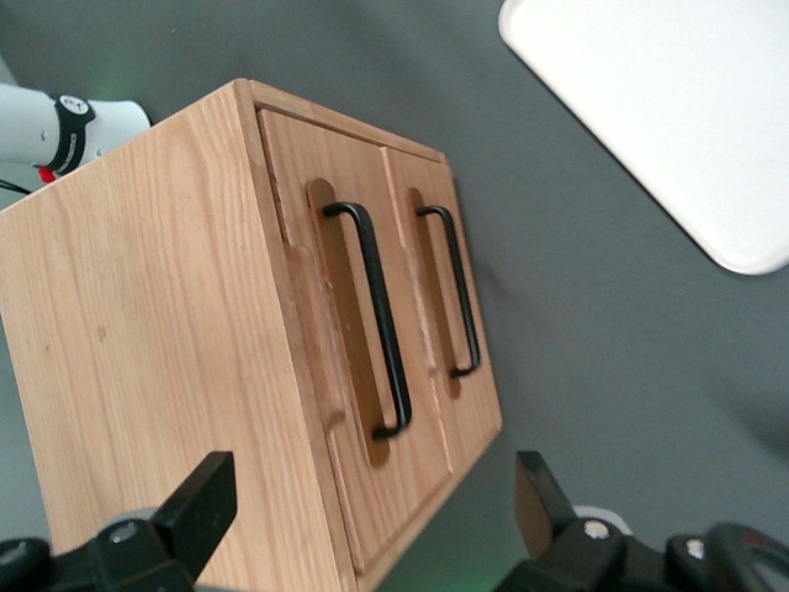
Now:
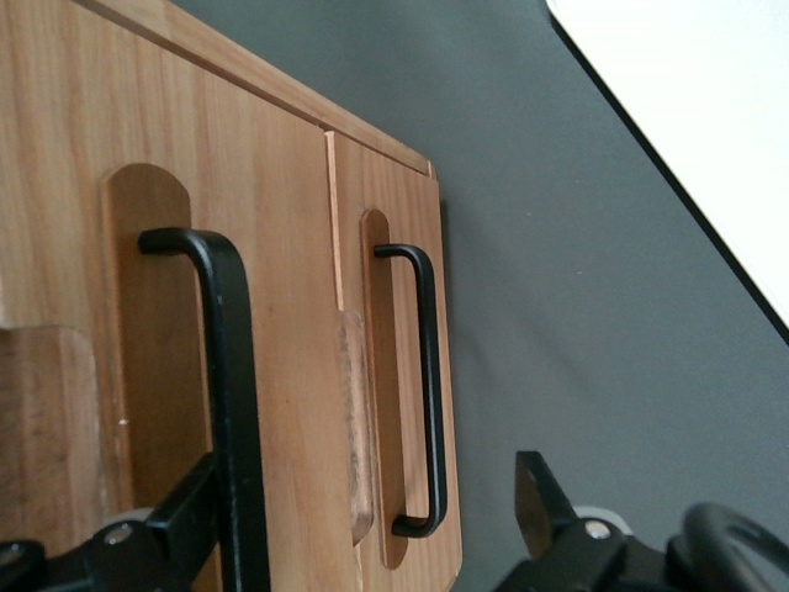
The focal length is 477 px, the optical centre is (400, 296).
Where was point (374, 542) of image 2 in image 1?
[441, 381]
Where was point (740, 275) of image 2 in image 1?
[652, 194]
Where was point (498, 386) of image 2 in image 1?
[509, 296]
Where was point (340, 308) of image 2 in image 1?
[403, 246]
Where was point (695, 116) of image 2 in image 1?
[610, 94]
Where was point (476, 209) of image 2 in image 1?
[477, 177]
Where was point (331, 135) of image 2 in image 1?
[383, 149]
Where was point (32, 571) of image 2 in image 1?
on the gripper
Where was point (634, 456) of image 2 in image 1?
[604, 326]
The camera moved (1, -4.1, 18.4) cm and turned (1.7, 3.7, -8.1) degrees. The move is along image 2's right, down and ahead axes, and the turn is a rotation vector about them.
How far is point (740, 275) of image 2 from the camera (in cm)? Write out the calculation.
In image 1: (652, 194)
Lens distortion: small
Corrected for the turn = (652, 194) rotated by (-1.7, -3.7, 8.1) degrees = (623, 245)
Parallax in x = 623 − 740 = -117 px
Pixels from centre = 623 − 400 = 223 px
Depth = (focal length × move right − pixels from centre × move ahead) / parallax = (477 × 1 − 223 × 18.4) / (-117) = (477 − 4103.2) / (-117) = -3626.2 / (-117) = 31.0 cm
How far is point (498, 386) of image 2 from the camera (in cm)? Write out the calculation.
In image 1: (509, 296)
Lens distortion: small
Corrected for the turn = (509, 296) rotated by (-1.7, -3.7, 8.1) degrees = (475, 323)
Parallax in y = 323 − 386 = -63 px
Pixels from centre = 323 − 296 = 27 px
Depth = (focal length × move down − pixels from centre × move ahead) / parallax = (477 × (-4.1) − 27 × 18.4) / (-63) = (-1955.7 − 496.8) / (-63) = -2452.5 / (-63) = 38.9 cm
